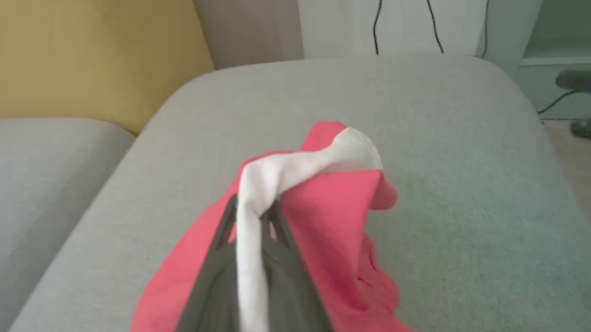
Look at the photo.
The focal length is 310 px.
The distance between the camera and point (x=57, y=68) comes out to 51.7 centimetres.
In this photo, of point (x=490, y=98) and point (x=159, y=98), the one closer to the camera is point (x=490, y=98).
As the crow flies, point (x=159, y=98) to point (x=416, y=73) is 45.5 centimetres.
The real-world distance between point (x=548, y=295) and point (x=57, y=68) is approximately 72.9 centimetres.
